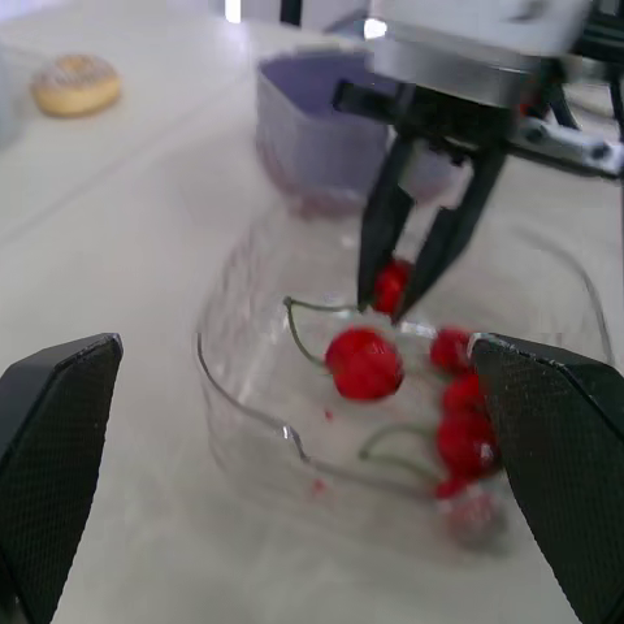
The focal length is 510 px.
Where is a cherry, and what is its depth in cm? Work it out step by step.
Position in the image: (363, 363)
Edges: (347, 329), (380, 399)
Apparent span = √((380 − 347)² + (399 − 329)²) = 77 px
Actual span ≈ 3.0 cm
Distance = focal length × actual span / apparent span = 510 × 3.0 / 77 = 19.9 cm
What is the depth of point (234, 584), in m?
0.194
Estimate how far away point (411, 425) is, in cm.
25.0
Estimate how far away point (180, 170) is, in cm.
42.1
